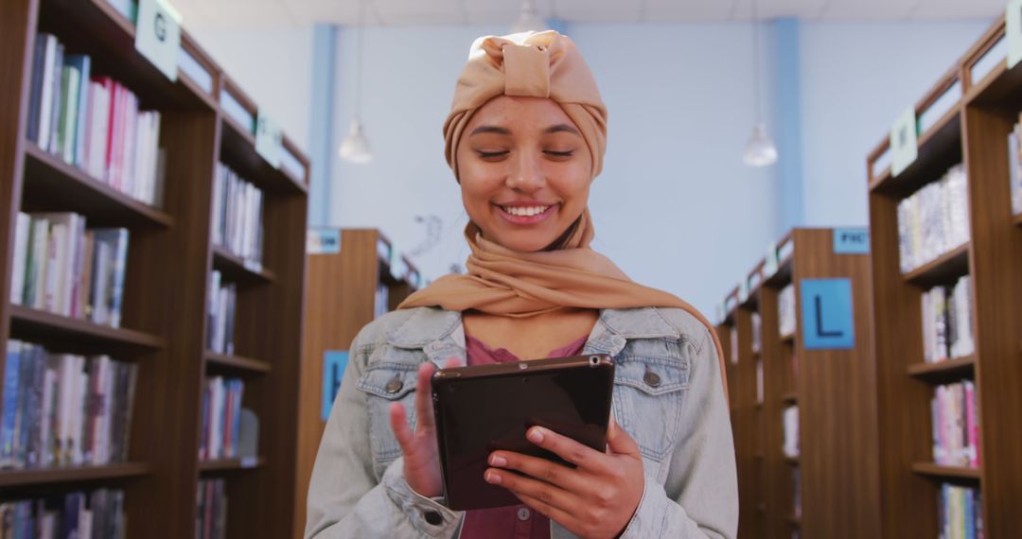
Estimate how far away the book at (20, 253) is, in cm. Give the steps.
Endpoints: (23, 213), (16, 304)
Real size ≈ 21.0 cm
Apparent size = √((23 - 16)² + (304 - 213)²) = 91 px
Focal length ≈ 970 px
Depth = focal length × real size / apparent size = 970 × 21.0 / 91 = 223.8 cm
